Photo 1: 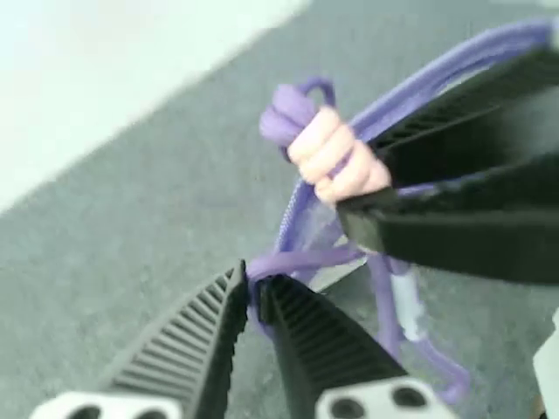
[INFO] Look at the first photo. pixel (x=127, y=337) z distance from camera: 31.7 cm
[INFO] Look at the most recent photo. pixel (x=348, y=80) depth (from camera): 50.2 cm
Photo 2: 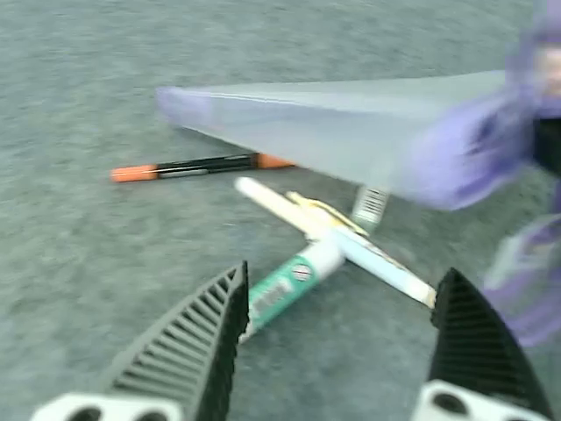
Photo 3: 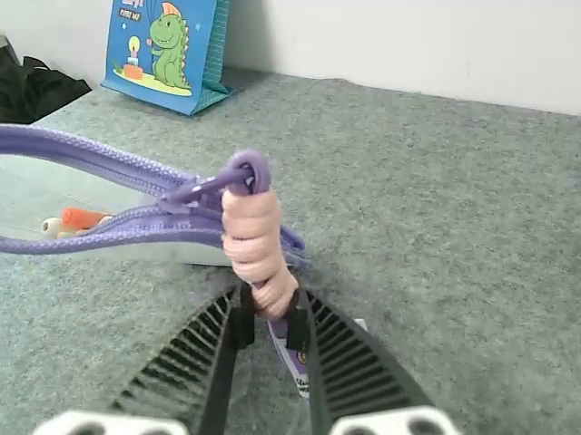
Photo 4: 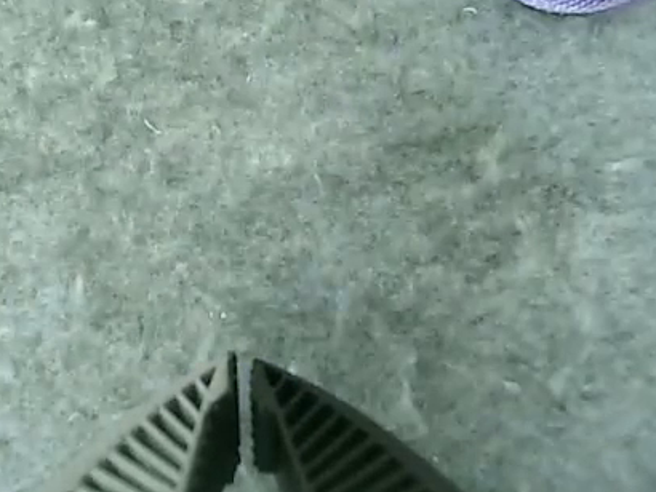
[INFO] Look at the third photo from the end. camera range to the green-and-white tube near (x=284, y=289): 22.3 cm
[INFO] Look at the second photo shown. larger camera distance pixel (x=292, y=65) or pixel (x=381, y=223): Pixel (x=292, y=65)
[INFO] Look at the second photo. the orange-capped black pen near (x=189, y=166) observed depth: 27.8 cm
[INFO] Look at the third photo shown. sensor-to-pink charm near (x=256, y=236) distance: 11.4 cm
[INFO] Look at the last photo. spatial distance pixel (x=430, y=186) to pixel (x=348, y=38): 4.4 cm
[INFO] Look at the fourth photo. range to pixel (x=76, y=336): 16.0 cm
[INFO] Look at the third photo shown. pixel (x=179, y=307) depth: 30.8 cm
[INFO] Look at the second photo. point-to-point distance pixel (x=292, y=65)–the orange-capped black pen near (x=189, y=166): 15.0 cm
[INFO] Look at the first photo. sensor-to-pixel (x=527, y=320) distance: 26.9 cm
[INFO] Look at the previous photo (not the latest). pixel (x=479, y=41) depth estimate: 42.0 cm
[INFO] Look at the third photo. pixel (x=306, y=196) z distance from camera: 38.1 cm
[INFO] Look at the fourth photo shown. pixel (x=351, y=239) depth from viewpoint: 16.5 cm
